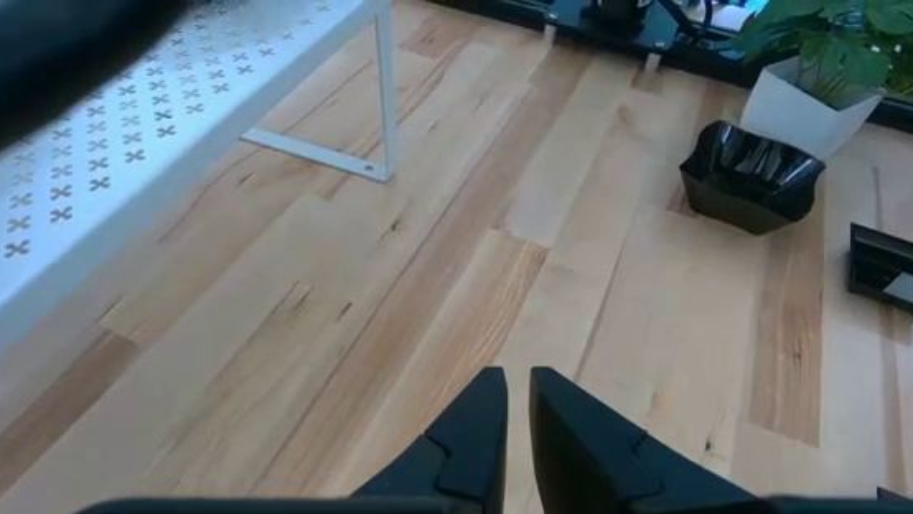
1. To push the potted green plant off the farther of the photo's left and right edges, which side of it do I poke, left or right?
A) right B) left
A)
2. Would a gripper starting at the right edge of the image have more or less risk of hitting the small square black plate at (898, 271) than one at the left edge?
A) less B) more
B)
